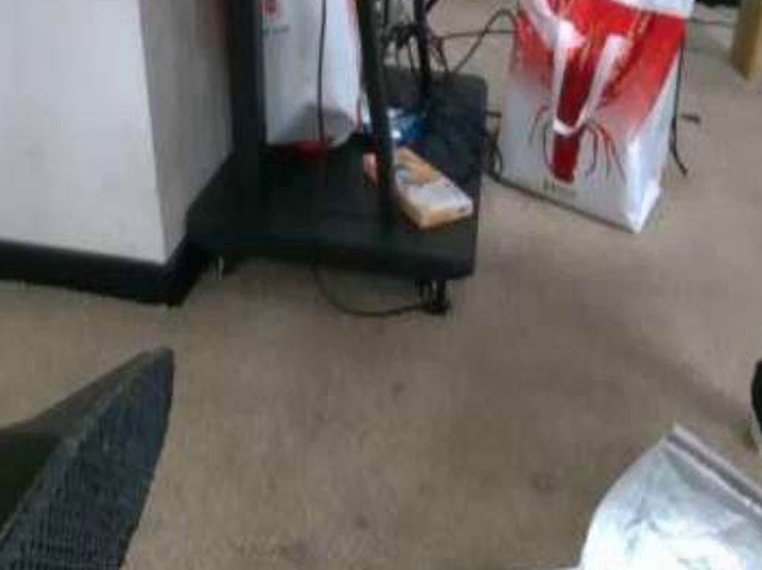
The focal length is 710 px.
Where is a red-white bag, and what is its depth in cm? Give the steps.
Location: (598, 38)
Edges: (510, 77), (676, 103)
Size in pixels = sqrt((676 - 510)^2 + (103 - 77)^2) = 168 px
Real size ≈ 29.0 cm
Depth = focal length * real size / size in pixels = 710 * 29.0 / 168 = 122.6 cm
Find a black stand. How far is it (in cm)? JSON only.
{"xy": [279, 202], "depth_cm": 106.1}
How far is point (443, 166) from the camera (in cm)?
116.0
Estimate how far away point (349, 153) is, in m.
1.182
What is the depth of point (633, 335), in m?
1.026
